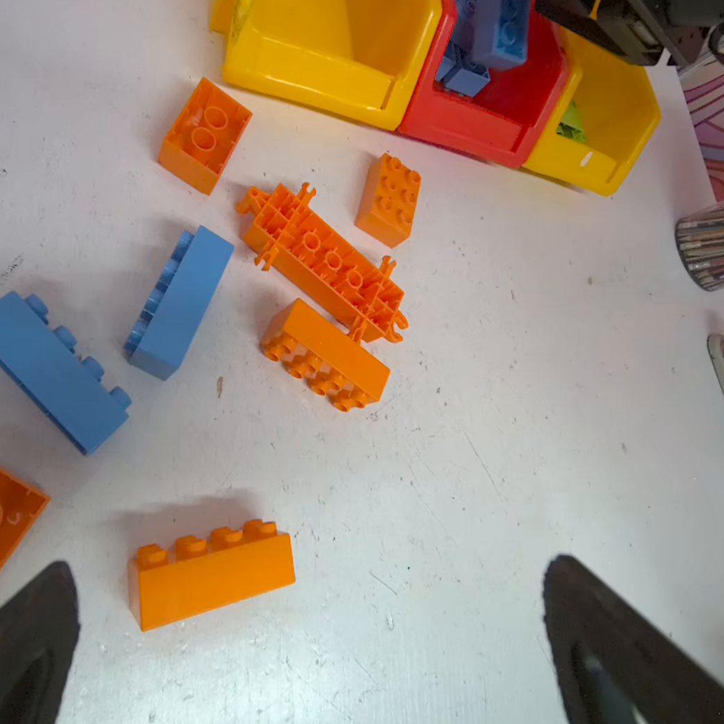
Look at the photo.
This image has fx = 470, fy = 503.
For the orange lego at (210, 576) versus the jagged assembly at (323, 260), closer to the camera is the orange lego.
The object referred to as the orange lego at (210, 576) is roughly 6.6 cm long.
